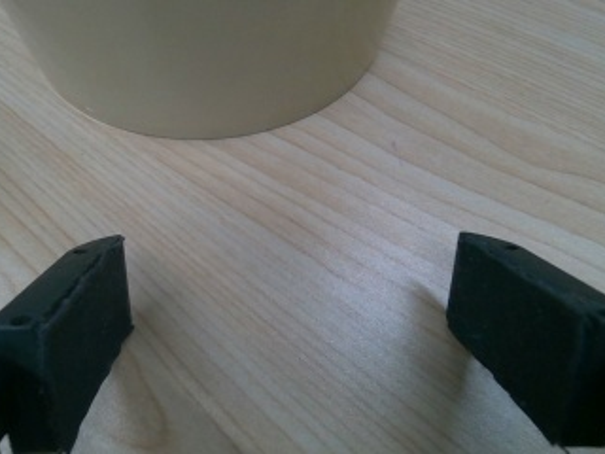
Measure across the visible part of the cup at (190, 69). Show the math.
Real size ≈ 10.5 cm
Opposite edges: (42, 69), (365, 69)
Apparent size = 365 − 42 = 323 px
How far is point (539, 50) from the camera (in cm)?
15.2
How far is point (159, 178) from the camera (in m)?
0.124
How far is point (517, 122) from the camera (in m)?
0.135
